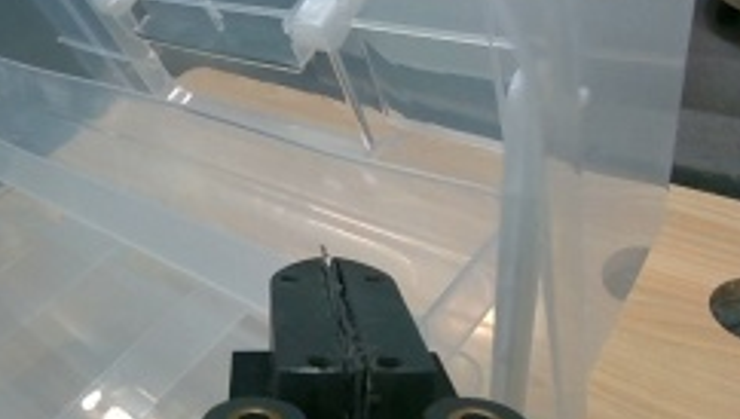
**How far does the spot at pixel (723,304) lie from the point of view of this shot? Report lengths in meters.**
Estimated at 0.382 meters.

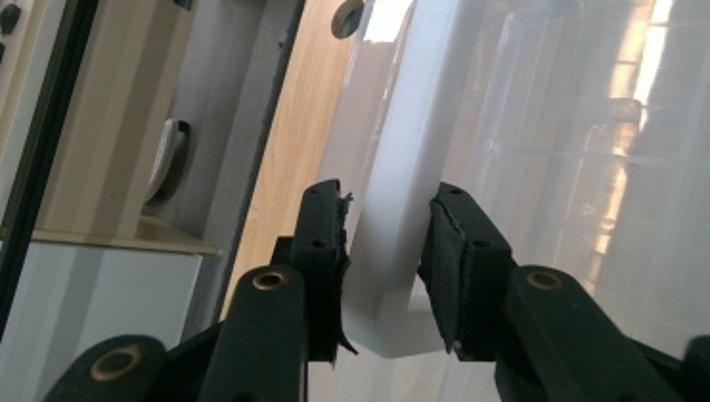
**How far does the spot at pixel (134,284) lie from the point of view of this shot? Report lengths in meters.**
Estimated at 1.341 meters.

